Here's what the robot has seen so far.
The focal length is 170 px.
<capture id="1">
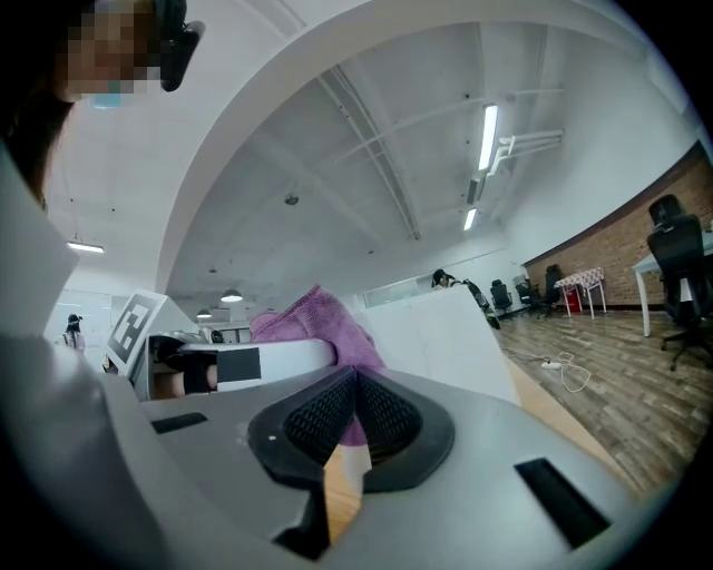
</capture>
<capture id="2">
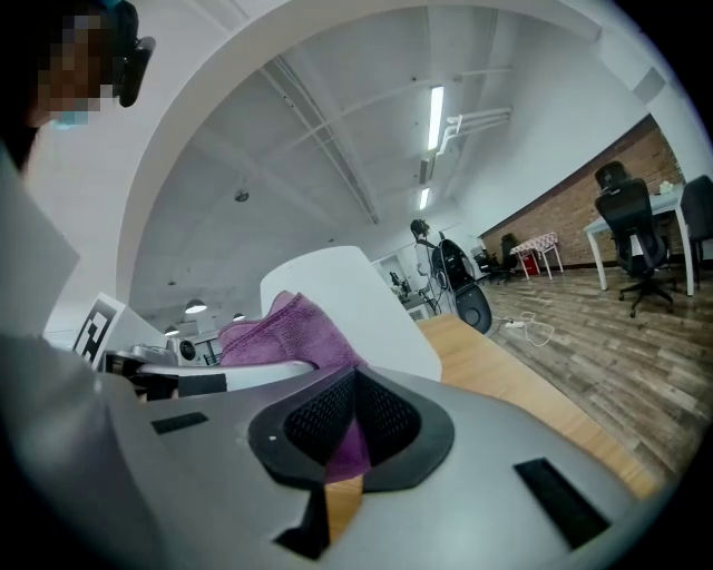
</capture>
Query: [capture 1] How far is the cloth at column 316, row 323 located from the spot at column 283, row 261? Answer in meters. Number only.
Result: 5.9
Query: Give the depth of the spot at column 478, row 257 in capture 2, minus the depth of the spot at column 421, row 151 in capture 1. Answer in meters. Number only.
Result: 2.4
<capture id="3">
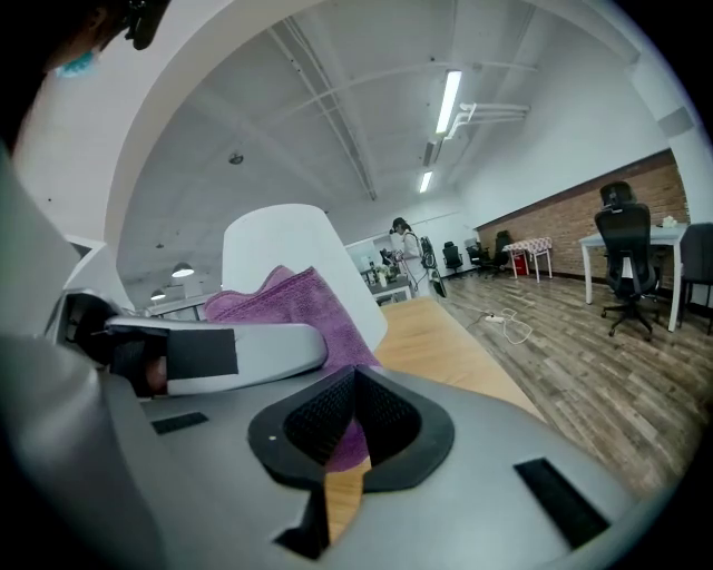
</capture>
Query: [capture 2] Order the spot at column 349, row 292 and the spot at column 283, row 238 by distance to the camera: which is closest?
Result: spot at column 349, row 292
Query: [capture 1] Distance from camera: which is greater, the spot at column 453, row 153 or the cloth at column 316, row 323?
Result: spot at column 453, row 153
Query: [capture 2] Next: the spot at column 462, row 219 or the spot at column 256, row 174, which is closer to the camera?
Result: spot at column 256, row 174
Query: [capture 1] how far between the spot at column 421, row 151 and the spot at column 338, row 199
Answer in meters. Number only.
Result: 1.9
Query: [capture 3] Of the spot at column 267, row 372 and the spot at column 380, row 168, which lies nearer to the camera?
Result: spot at column 267, row 372
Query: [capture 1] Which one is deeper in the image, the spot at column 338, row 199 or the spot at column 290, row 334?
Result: spot at column 338, row 199
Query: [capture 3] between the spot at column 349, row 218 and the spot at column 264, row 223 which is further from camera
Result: spot at column 349, row 218
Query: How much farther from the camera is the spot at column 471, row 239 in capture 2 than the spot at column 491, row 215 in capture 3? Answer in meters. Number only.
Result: 1.5
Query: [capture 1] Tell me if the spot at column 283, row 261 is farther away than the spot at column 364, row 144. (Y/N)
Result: Y.
